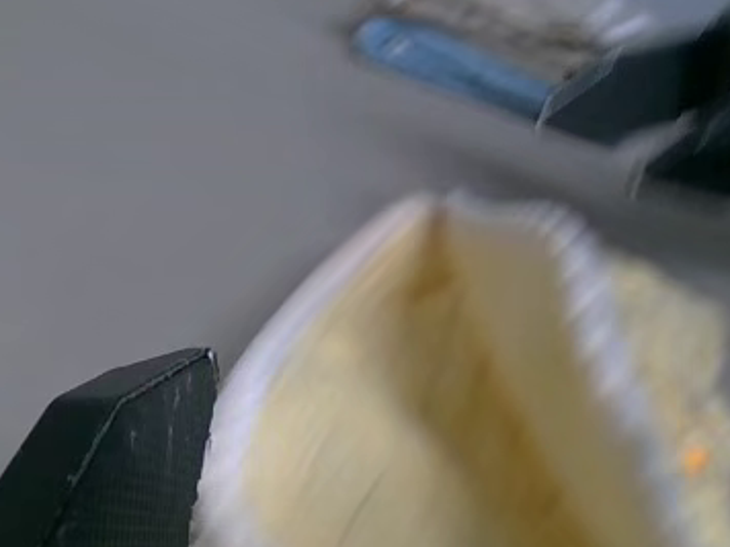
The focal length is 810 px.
Operator: What's the distance to the surface at (372,404) from the camera position?
Robot: 8 inches
Operator: Does the gap between the lens and the surface at (437,421) exceed 20 inches? Yes or no?
Robot: no
Operator: If I drew a straight line from the surface at (437,421) to the surface at (429,273), how long would it be?
Robot: 2 inches
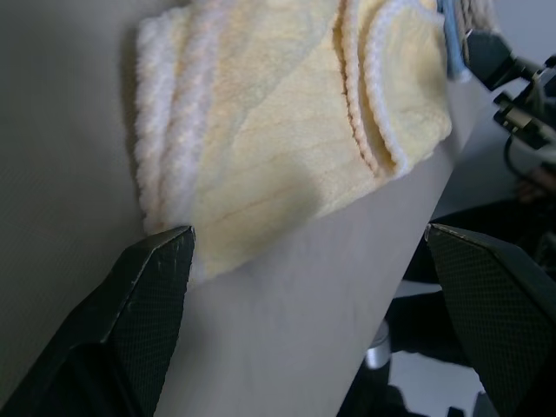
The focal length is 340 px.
Operator: What's the distance to the surface at (212,298) from the camera position?
Robot: 4 inches
Operator: Does the gap between the lens and the surface at (483,350) exceed 2 inches? Yes or no?
Robot: yes
Operator: If I drew a straight line from the surface at (183,178) to the surface at (518,330), how long would it be?
Robot: 3 inches
